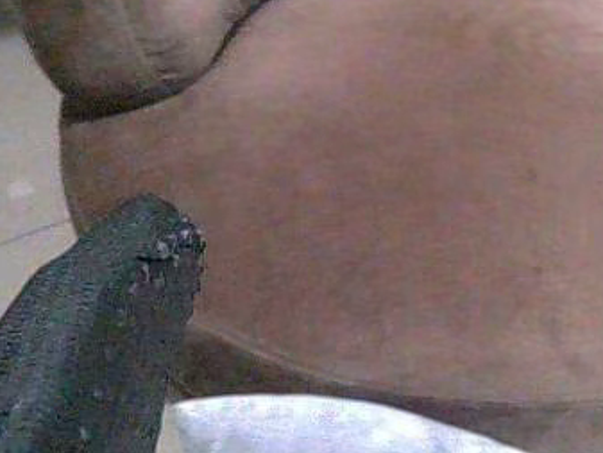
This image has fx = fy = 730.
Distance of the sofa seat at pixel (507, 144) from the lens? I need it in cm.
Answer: Depth: 55.4 cm.
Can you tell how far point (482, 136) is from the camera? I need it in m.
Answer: 0.559 m, roughly.
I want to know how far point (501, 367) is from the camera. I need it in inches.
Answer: It's 18.8 in away.
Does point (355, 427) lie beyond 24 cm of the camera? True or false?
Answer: true
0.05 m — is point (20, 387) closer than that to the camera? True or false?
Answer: false
